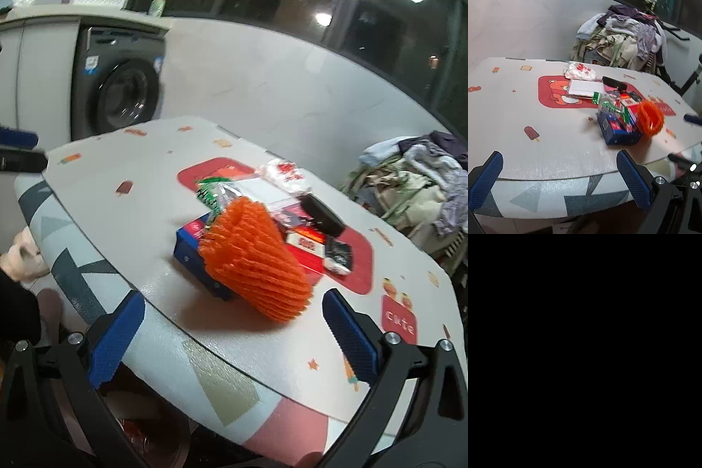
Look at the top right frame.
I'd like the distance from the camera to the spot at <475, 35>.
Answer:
The z-distance from the camera to the spot at <475, 35> is 0.689 m.
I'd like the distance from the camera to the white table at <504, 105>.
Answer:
The z-distance from the camera to the white table at <504, 105> is 0.295 m.
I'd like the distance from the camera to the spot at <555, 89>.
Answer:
The z-distance from the camera to the spot at <555, 89> is 0.398 m.
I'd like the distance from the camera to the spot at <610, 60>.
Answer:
The z-distance from the camera to the spot at <610, 60> is 0.924 m.
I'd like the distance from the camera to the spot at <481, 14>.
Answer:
The z-distance from the camera to the spot at <481, 14> is 0.605 m.
